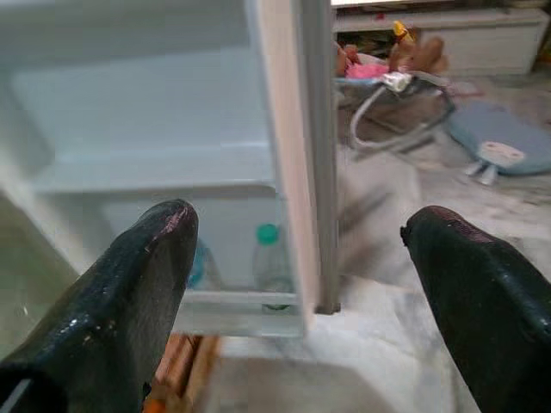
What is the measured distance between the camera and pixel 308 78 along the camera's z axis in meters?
0.390

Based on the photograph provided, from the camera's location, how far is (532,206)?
3.759 feet

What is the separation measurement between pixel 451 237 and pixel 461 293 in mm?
13

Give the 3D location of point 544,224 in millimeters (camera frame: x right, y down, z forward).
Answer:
(842, 67, 1087)

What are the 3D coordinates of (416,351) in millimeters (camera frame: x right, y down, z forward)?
(348, 365, 855)

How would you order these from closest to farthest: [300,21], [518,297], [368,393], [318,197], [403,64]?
[518,297] < [300,21] < [318,197] < [368,393] < [403,64]

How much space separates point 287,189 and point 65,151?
31.0 centimetres

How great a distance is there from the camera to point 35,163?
1.523ft

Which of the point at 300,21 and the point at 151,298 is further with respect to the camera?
the point at 300,21

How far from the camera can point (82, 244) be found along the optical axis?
55.1cm

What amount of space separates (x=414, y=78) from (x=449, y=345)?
1487mm

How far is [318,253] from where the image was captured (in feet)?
1.856

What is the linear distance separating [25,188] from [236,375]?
2.140ft

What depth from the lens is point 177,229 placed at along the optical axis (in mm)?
85

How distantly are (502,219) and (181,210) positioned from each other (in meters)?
1.274

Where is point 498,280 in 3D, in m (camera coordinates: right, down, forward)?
(0.043, 0.015, 0.066)

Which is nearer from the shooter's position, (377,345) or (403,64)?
(377,345)

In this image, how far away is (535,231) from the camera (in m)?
1.069

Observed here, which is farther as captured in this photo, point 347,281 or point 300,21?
point 347,281

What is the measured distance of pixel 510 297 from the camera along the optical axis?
0.063 meters

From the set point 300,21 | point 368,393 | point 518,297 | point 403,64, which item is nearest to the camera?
point 518,297

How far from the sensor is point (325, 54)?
1.228 feet

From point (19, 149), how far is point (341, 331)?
795 millimetres
